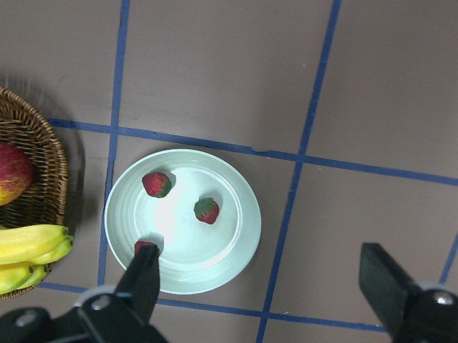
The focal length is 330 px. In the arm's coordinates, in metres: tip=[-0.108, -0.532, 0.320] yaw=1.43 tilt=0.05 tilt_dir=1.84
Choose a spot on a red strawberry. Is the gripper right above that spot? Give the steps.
Red strawberry: at (205, 207)
Spot straight below the gripper: (238, 160)
Error right in the image ≈ -0.043 m
Error up in the image ≈ -0.056 m
Image right, in the arm's axes = (cos(yaw), sin(yaw)) = (cos(1.43), sin(1.43)) = (0.140, 0.990)
Image up, in the arm's axes = (-sin(yaw), cos(yaw)) = (-0.990, 0.140)
Move = error right × image right + error up × image up = -0.043 × (0.140, 0.990) + (-0.056) × (-0.990, 0.140) = (0.049, -0.050) m
New position = tip + move = (-0.108, -0.532) + (0.049, -0.050) = (-0.059, -0.582) m
Length of the move = √(0.049² + (-0.050)²) = 0.070 m
Lined up (within 0.02 m)? 0.070 ≥ 0.02, so no
